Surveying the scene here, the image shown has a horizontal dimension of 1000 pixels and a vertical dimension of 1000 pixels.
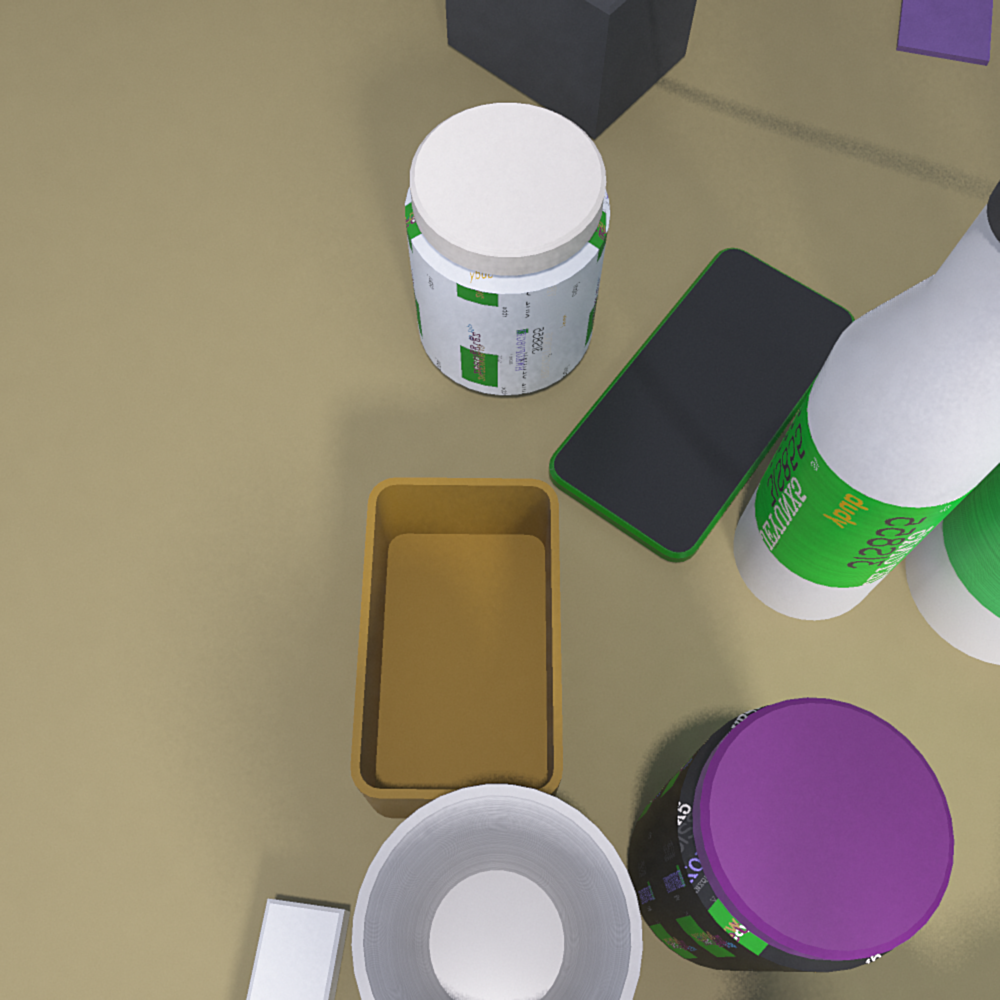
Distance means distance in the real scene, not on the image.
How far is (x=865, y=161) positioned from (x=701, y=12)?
12.8cm

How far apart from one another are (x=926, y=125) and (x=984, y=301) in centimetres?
33.2

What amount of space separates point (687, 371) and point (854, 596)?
0.125 m

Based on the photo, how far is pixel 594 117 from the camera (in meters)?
0.517

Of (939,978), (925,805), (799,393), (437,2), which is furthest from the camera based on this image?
(437,2)

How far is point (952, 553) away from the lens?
0.392m

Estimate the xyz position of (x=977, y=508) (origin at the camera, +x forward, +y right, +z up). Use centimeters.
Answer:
(37.1, 17.0, -0.3)

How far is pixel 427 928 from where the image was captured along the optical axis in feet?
1.209

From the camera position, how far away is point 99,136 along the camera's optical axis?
0.531 meters

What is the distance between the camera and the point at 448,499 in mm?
407

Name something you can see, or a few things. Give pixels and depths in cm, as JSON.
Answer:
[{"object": "phone", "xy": [700, 404], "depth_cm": 45.9}, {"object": "jar", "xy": [506, 245], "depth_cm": 37.8}]

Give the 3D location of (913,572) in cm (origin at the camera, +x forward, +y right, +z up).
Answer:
(42.8, 17.0, -3.0)

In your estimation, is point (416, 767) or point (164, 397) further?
point (164, 397)

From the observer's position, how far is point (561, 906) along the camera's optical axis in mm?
368

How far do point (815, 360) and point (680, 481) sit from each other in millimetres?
89

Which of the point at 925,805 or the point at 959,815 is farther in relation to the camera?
the point at 959,815

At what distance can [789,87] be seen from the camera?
54.7 centimetres

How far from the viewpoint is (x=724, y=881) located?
0.833 ft
